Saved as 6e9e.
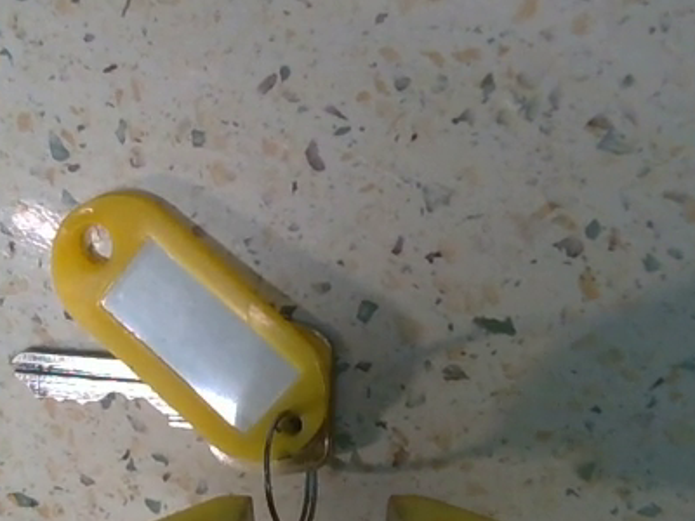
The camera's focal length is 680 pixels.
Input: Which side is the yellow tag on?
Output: left
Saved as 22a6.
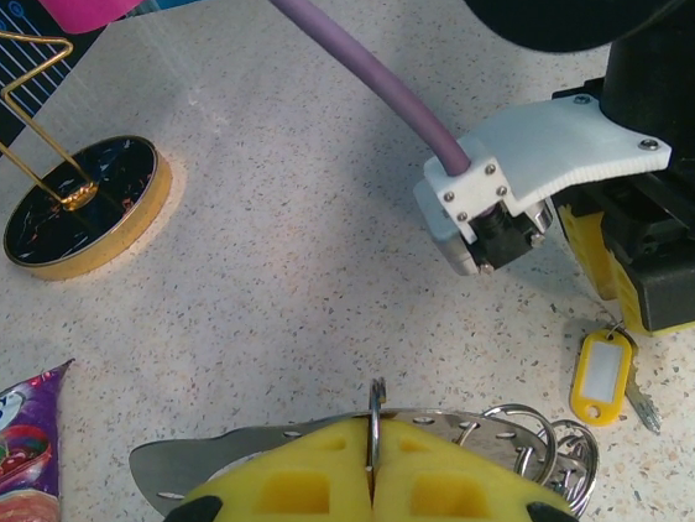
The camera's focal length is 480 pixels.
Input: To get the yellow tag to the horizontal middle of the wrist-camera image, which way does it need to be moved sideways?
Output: left
